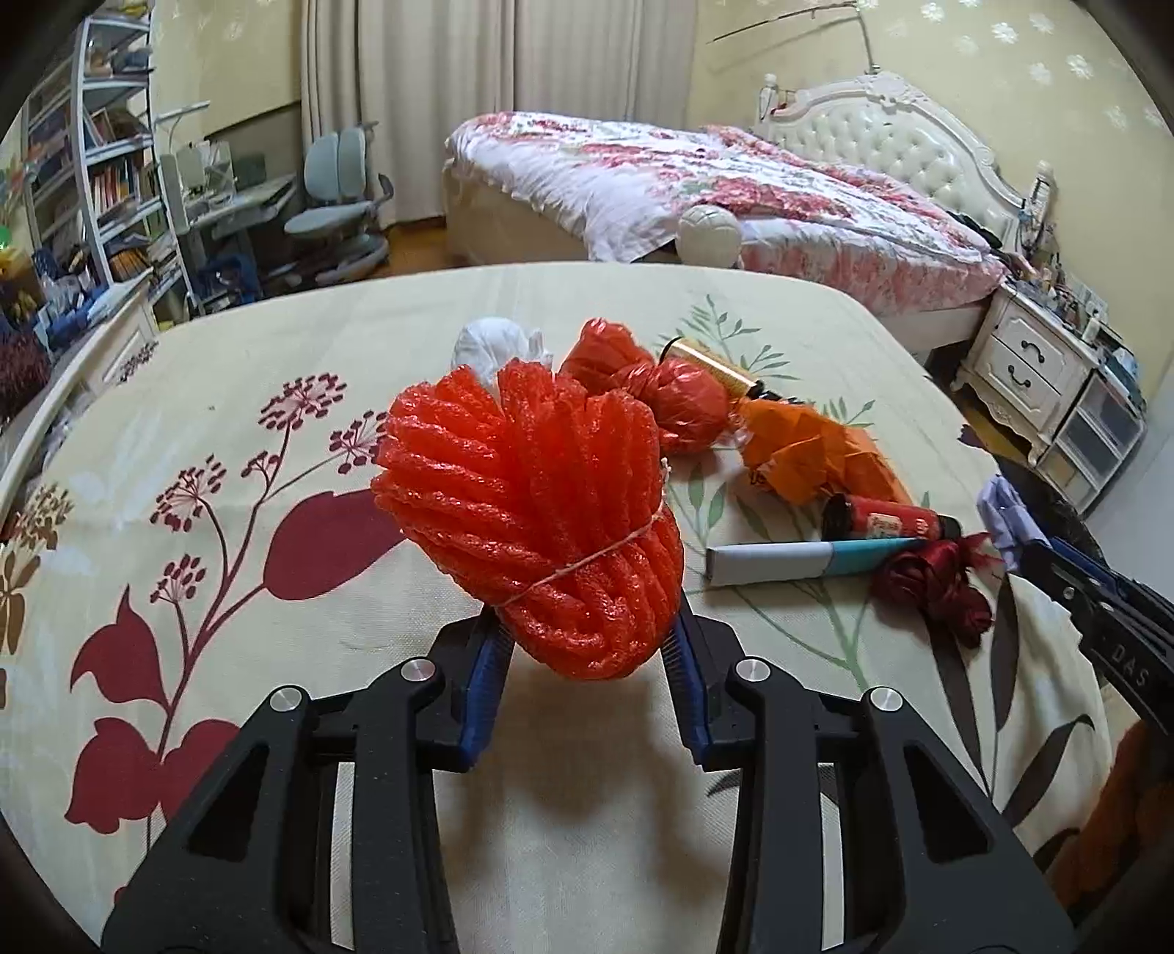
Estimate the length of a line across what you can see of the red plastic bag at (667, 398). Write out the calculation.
Actual size ≈ 7.1 cm
Edges: (581, 331), (717, 437)
Size in the image = √((717 − 581)² + (437 − 331)²) = 172 px
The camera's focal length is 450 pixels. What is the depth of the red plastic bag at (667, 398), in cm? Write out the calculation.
Depth = focal length × actual size / size in the image = 450 × 7.1 / 172 = 18.6 cm
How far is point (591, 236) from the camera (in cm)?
59.7
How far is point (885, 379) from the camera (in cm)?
26.2
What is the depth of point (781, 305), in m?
0.322
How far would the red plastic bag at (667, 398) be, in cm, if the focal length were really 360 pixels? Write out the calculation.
Depth = focal length × actual size / size in the image = 360 × 7.1 / 172 = 14.9 cm
